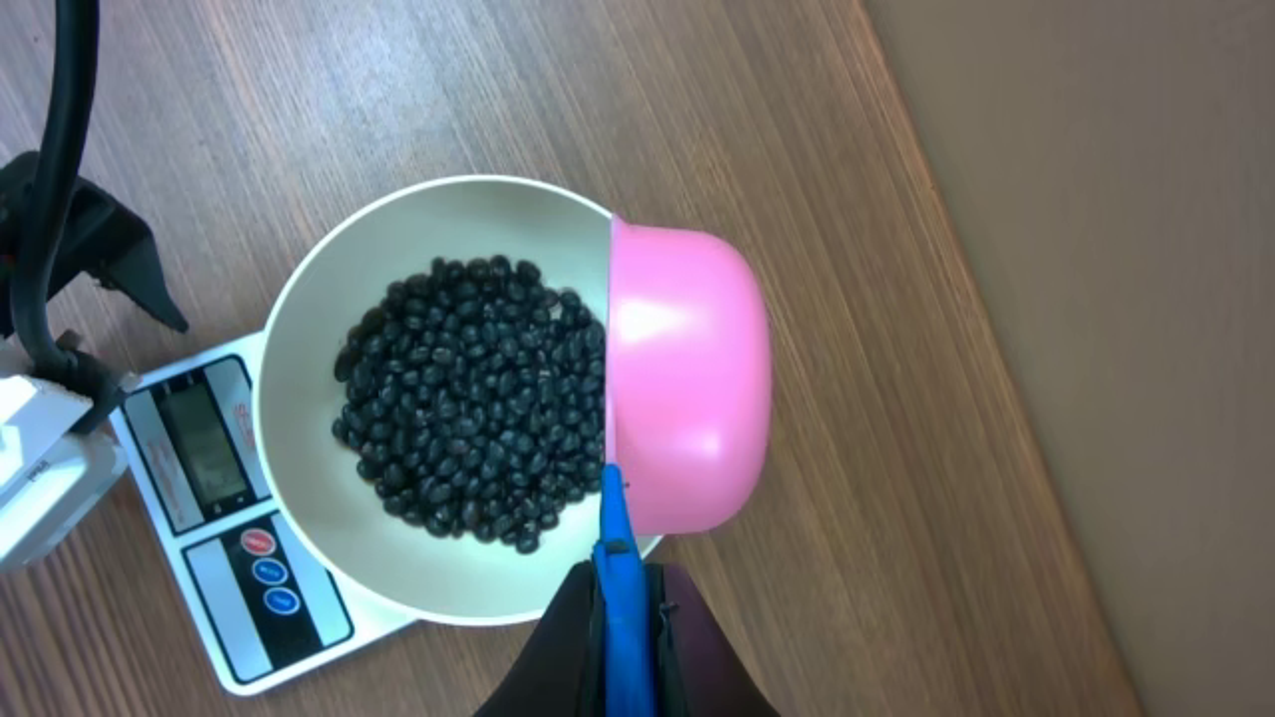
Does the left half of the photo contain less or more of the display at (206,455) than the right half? more
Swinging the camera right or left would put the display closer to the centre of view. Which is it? left
